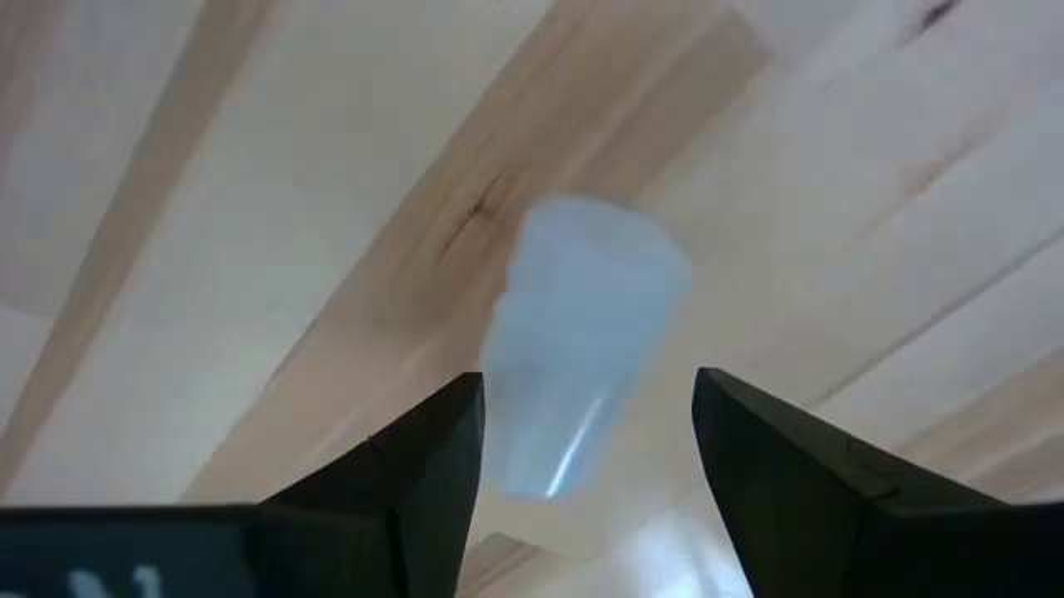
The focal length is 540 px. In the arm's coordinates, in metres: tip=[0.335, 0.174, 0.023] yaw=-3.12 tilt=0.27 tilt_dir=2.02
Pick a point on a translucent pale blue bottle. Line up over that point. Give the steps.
Translucent pale blue bottle: at (577, 348)
Going straight down, the gripper lands at: (571, 329)
Gap right in the picture ≈ 0.001 m
Gap up in the picture ≈ -0.005 m
Picture right, in the arm's axes = (cos(yaw), sin(yaw)) = (cos(-3.12), sin(-3.12)) = (-1.000, -0.022)
Picture up, in the arm's axes = (-sin(yaw), cos(yaw)) = (0.022, -1.000)
Move = gap right × picture right + gap up × picture up = 0.001 × (-1.000, -0.022) + (-0.005) × (0.022, -1.000) = (-0.001, 0.005) m
New position = tip + move = (0.335, 0.174) + (-0.001, 0.005) = (0.334, 0.179) m
Distance to move = √((-0.001)² + 0.005²) = 0.005 m
Lined up already (within 0.02 m)? 0.005 < 0.02, so yes
